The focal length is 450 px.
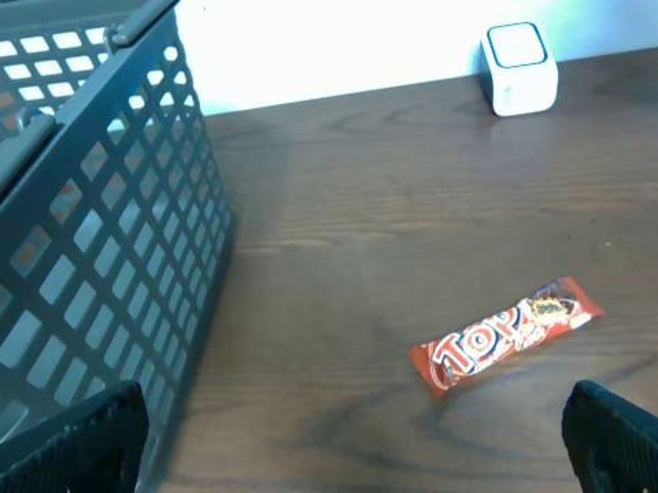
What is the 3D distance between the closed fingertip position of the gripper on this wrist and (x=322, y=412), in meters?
0.309

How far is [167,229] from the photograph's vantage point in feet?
1.165

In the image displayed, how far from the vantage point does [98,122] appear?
10.34 inches

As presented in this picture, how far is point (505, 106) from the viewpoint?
61.7 cm

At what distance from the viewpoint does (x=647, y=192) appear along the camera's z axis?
1.587 feet

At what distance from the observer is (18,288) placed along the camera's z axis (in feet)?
0.687

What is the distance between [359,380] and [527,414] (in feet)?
0.465

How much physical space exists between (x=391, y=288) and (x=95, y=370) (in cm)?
28.0

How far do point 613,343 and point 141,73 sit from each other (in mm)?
434

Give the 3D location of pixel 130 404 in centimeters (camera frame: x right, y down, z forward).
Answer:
(-4.3, 3.5, 9.9)

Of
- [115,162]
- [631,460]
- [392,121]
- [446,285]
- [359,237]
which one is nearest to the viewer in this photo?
[631,460]

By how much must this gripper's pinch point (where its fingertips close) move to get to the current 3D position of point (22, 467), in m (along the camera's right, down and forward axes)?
(-0.049, -0.001, -0.028)

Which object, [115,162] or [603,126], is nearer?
[115,162]

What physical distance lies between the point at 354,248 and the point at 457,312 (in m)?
0.139

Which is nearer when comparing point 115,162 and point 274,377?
point 115,162

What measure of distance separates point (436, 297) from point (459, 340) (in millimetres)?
56

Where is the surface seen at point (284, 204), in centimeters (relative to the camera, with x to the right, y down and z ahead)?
(-5.7, -5.4, 57.9)

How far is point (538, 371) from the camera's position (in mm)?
372

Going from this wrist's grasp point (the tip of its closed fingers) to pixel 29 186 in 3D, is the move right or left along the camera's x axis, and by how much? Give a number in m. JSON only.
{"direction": "left", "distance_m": 0.142}

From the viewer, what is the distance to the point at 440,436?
1.156 ft

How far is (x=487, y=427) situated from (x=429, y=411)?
0.047 metres

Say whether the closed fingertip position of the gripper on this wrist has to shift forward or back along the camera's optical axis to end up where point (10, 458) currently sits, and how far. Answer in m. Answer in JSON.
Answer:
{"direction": "back", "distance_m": 0.028}

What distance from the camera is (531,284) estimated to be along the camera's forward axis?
0.432m

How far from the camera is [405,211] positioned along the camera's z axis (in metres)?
0.532

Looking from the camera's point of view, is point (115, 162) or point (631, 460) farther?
point (115, 162)

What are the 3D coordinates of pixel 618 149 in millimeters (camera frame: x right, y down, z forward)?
(365, -122, 539)

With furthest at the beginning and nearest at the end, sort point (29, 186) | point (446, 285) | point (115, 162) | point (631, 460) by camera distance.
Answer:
point (446, 285) > point (115, 162) > point (29, 186) > point (631, 460)
